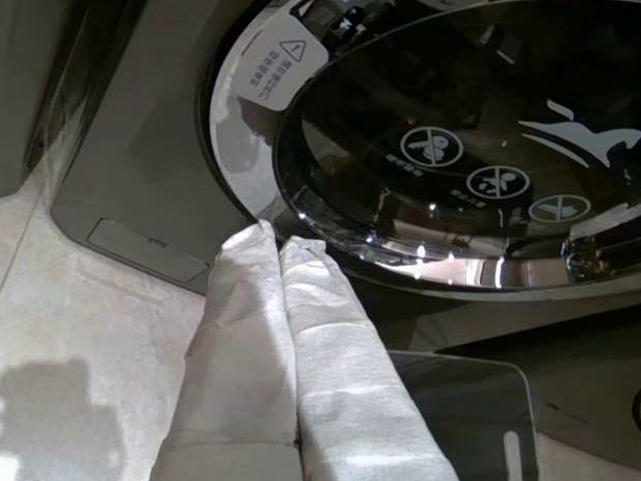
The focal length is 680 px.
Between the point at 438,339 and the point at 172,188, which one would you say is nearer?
the point at 172,188

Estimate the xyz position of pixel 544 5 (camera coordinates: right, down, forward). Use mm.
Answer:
(139, -147, 467)

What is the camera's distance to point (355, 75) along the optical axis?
55.5cm

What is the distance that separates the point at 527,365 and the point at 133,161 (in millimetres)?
680

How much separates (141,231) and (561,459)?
3.116 feet

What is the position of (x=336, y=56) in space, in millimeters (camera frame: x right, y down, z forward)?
(9, -137, 528)

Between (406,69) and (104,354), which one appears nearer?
(406,69)

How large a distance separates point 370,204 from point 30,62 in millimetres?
368

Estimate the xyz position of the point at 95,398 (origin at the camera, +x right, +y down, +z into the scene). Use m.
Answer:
(-0.327, 0.229, 0.941)

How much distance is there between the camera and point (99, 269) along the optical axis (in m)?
1.005

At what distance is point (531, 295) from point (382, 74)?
1.276 feet

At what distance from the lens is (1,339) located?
89.9 cm

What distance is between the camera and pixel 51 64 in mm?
669

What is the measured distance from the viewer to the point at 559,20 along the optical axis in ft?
1.577

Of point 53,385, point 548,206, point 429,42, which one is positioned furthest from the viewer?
point 53,385

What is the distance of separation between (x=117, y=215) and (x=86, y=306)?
195 millimetres

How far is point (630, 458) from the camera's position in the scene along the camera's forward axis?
1.349m

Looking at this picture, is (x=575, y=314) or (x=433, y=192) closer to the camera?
(x=433, y=192)

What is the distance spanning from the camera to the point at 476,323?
101.1 centimetres

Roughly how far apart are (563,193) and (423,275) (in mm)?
203

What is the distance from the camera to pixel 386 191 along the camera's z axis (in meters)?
0.703

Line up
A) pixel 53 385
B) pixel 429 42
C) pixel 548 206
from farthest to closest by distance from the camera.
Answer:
pixel 53 385 > pixel 548 206 > pixel 429 42

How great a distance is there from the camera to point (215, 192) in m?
0.750
